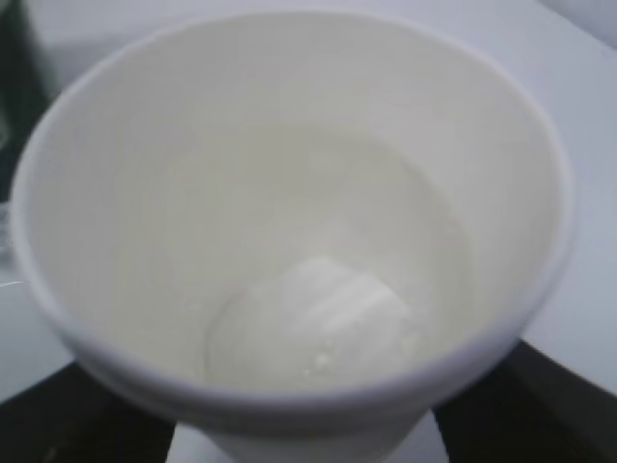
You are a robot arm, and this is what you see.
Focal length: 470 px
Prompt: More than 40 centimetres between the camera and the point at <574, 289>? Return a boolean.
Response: false

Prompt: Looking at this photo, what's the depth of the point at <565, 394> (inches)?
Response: Maybe 2.8 inches.

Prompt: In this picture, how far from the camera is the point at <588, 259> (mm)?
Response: The point at <588, 259> sits about 208 millimetres away.

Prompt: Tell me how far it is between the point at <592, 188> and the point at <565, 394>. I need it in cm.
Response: Just about 20.1 centimetres.

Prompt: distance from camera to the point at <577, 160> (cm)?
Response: The depth is 25.3 centimetres.

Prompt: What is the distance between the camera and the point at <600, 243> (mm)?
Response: The point at <600, 243> sits about 216 millimetres away.

